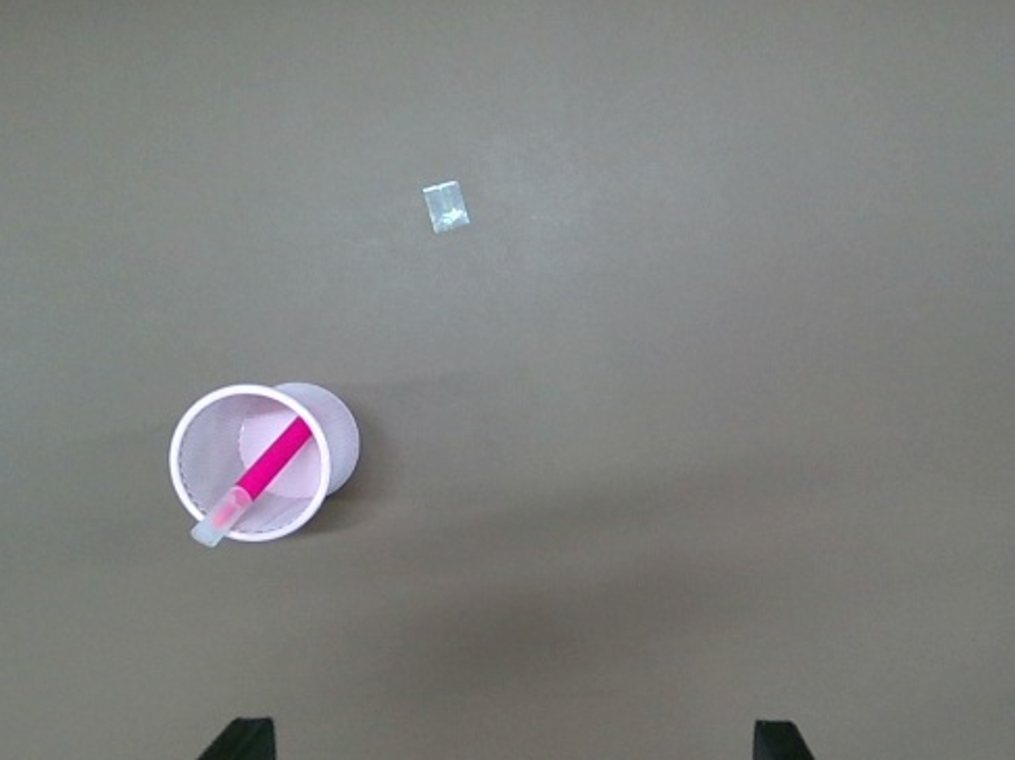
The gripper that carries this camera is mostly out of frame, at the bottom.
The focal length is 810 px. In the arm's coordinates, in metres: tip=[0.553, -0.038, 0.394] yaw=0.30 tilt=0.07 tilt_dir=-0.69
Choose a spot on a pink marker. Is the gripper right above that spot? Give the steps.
Pink marker: pixel (292, 440)
Where the gripper would land: (532, 441)
Error right in the picture ≈ -0.147 m
Error up in the picture ≈ 0.012 m
Picture right, in the arm's axes = (cos(yaw), sin(yaw)) = (cos(0.30), sin(0.30)) = (0.955, 0.296)
Picture up, in the arm's axes = (-sin(yaw), cos(yaw)) = (-0.296, 0.955)
Move = error right × picture right + error up × picture up = -0.147 × (0.955, 0.296) + 0.012 × (-0.296, 0.955) = (-0.144, -0.032) m
Goal = tip + move = (0.553, -0.038) + (-0.144, -0.032) = (0.409, -0.070) m
Distance to move = √((-0.144)² + (-0.032)²) = 0.148 m
Lined up (within 0.02 m)? 0.148 ≥ 0.02, so no
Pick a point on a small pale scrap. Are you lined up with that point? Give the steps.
Small pale scrap: pixel (449, 215)
Where the gripper would land: (532, 441)
Error right in the picture ≈ -0.051 m
Error up in the picture ≈ 0.152 m
Picture right, in the arm's axes = (cos(yaw), sin(yaw)) = (cos(0.30), sin(0.30)) = (0.955, 0.296)
Picture up, in the arm's axes = (-sin(yaw), cos(yaw)) = (-0.296, 0.955)
Move = error right × picture right + error up × picture up = -0.051 × (0.955, 0.296) + 0.152 × (-0.296, 0.955) = (-0.094, 0.130) m
Goal = tip + move = (0.553, -0.038) + (-0.094, 0.130) = (0.459, 0.092) m
Distance to move = √((-0.094)² + 0.130²) = 0.160 m
Lined up (within 0.02 m)? 0.160 ≥ 0.02, so no
